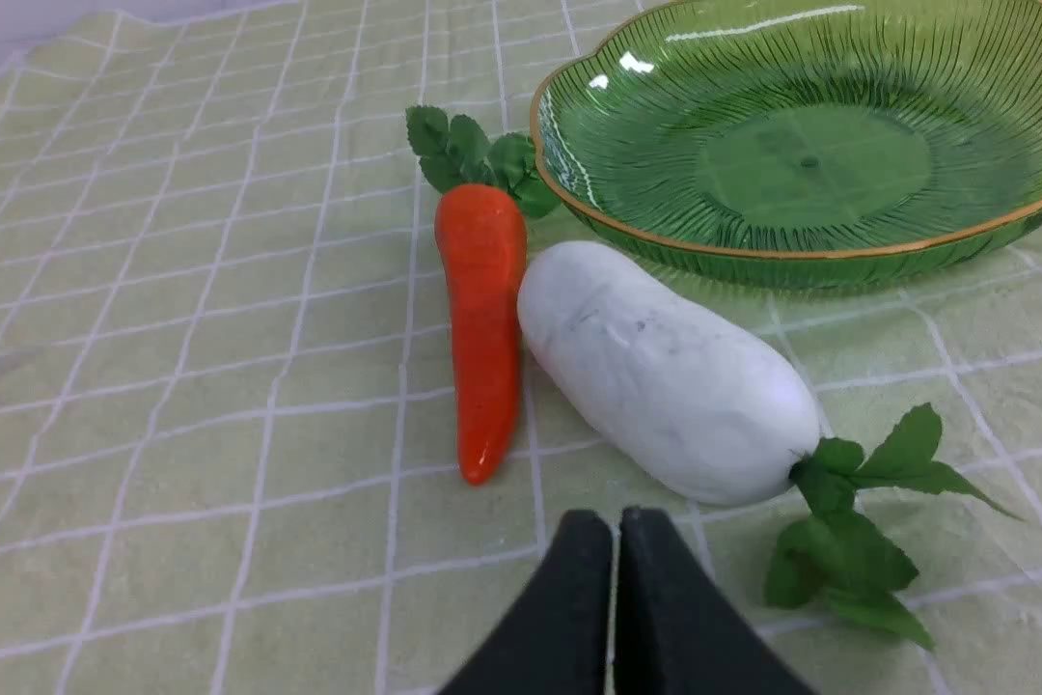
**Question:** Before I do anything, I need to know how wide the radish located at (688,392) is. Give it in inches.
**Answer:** Around 1.9 in

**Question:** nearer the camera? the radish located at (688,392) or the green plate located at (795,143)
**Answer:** The radish

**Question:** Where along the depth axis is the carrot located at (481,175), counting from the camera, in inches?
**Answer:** Around 14.7 in

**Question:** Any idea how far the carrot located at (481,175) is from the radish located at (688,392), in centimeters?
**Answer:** Around 17.9 cm

